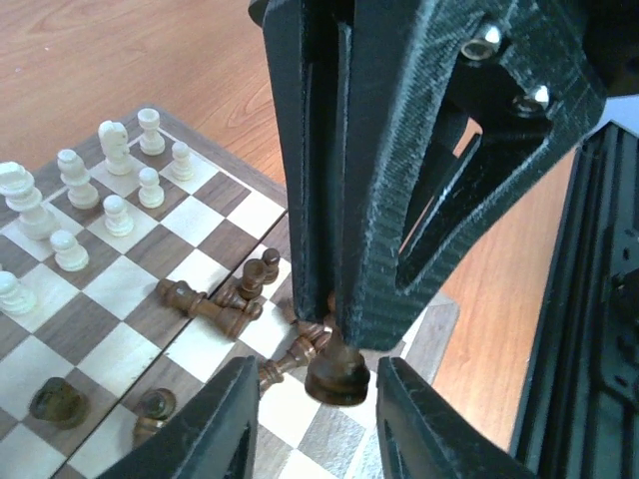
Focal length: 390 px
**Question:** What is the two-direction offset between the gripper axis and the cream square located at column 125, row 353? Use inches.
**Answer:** left 4.1, down 2.8

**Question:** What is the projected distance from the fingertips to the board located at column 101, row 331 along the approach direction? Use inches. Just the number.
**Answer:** 3.8

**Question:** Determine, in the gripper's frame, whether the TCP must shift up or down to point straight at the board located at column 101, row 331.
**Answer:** down

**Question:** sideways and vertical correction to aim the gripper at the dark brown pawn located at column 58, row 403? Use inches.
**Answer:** left 4.3, down 2.3

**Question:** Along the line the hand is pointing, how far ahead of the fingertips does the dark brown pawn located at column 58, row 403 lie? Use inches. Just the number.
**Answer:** 1.8

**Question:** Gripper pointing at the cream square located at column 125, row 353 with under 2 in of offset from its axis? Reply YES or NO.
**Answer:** NO

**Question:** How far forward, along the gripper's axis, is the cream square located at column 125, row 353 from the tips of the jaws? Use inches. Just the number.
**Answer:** 3.5

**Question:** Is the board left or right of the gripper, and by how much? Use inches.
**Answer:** left 4.6

